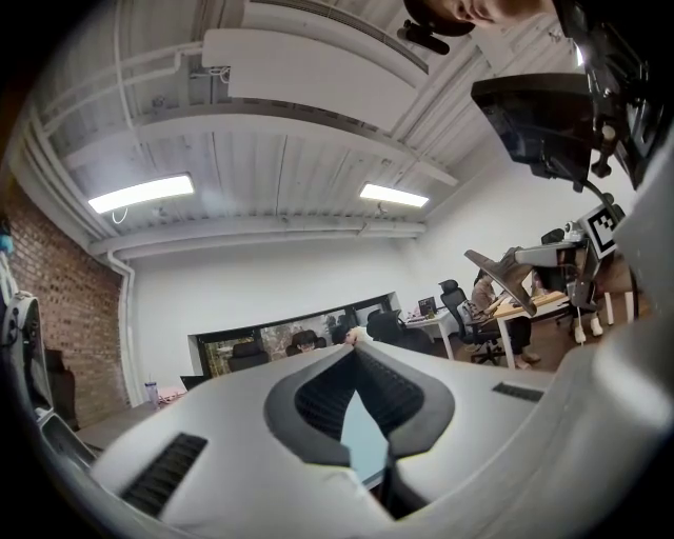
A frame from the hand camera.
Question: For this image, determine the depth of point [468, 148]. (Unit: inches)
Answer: Approximately 64.6 in

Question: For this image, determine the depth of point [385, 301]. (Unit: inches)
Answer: Approximately 113.6 in

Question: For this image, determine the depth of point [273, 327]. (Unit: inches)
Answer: Approximately 80.8 in

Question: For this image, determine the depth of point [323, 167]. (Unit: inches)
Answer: Approximately 65.2 in

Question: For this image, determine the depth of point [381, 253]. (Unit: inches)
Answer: Approximately 121.8 in

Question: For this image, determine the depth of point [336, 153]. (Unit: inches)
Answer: Approximately 59.5 in

